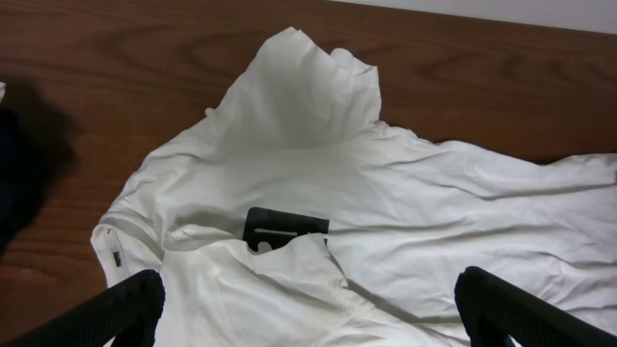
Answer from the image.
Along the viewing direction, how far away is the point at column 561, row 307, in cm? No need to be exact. About 35 cm.
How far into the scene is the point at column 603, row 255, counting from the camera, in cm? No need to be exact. About 38 cm.
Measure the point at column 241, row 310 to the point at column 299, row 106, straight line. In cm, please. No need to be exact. About 22 cm.
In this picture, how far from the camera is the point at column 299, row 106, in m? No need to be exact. About 0.36 m.
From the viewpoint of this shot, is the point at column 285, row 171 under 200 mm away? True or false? False.
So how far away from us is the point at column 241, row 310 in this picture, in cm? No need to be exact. About 29 cm.
